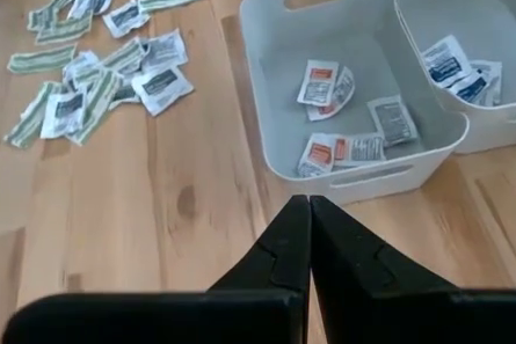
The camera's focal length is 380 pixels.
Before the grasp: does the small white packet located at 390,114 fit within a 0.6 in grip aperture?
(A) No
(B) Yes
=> (A)
